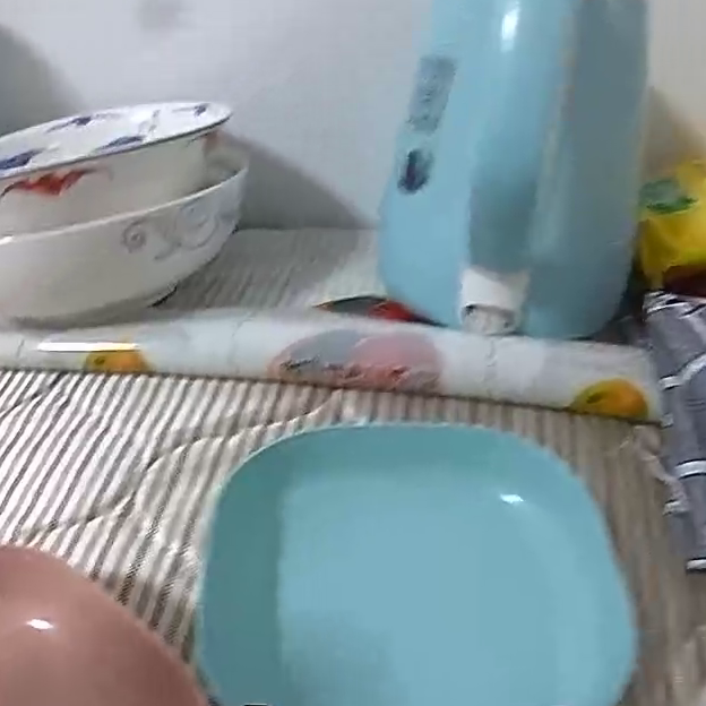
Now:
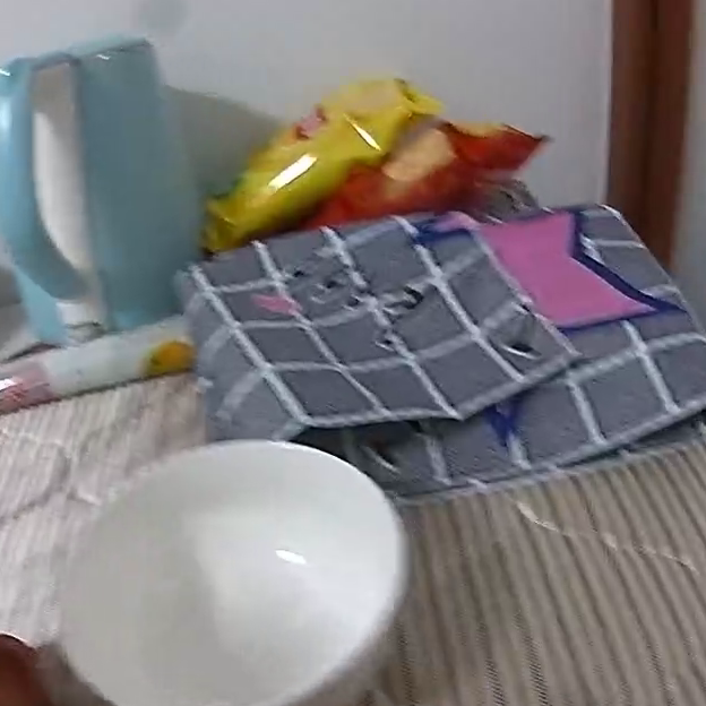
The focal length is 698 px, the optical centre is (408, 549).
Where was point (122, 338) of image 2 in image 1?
[553, 351]
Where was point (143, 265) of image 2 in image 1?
[581, 263]
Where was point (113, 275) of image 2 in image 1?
[548, 262]
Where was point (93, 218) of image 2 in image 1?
[553, 187]
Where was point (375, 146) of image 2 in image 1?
out of view
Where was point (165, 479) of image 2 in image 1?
out of view
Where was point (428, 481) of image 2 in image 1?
out of view
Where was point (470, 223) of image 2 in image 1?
out of view
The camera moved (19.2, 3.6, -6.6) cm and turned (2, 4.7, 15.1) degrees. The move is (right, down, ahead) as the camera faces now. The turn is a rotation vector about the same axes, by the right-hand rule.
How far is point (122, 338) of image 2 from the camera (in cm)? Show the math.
Same point in image 1: (553, 351)
Lens distortion: too large to triangulate
Estimated depth ≈ 38.7 cm
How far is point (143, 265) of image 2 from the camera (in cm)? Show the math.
Same point in image 1: (581, 263)
Lens distortion: too large to triangulate
Estimated depth ≈ 39.9 cm
